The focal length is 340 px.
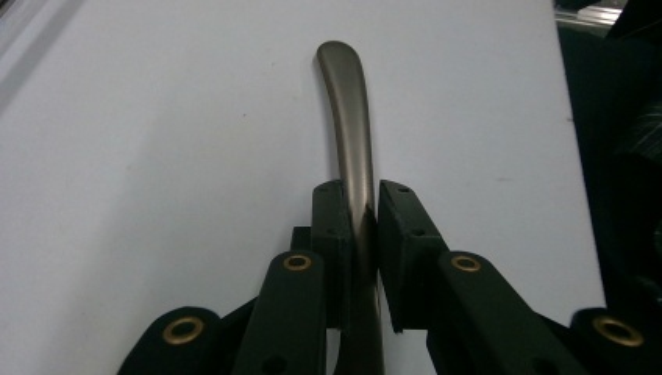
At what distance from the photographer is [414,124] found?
14.0 cm

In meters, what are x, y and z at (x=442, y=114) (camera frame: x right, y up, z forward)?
(0.047, 0.031, 0.142)

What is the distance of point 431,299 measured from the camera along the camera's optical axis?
0.075 metres

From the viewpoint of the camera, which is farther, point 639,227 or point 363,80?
point 639,227

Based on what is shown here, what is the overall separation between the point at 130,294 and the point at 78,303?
0.016m

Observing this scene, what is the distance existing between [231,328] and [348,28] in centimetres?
14.5

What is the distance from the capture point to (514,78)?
15.1 centimetres

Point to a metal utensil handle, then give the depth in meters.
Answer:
(348, 117), 0.125 meters

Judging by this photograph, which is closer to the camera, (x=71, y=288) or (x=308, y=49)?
(x=71, y=288)

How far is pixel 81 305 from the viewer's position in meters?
0.107

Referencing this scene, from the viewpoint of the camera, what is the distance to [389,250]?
3.34 inches

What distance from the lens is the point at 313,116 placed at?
13.9cm

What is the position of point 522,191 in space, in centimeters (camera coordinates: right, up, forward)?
(7.3, -0.1, 12.8)

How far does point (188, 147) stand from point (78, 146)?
0.140 feet

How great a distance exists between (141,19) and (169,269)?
123mm

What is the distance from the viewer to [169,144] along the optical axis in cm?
13.2

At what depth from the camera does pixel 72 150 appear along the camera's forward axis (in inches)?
5.13

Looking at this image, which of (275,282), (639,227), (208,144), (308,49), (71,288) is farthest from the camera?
(639,227)
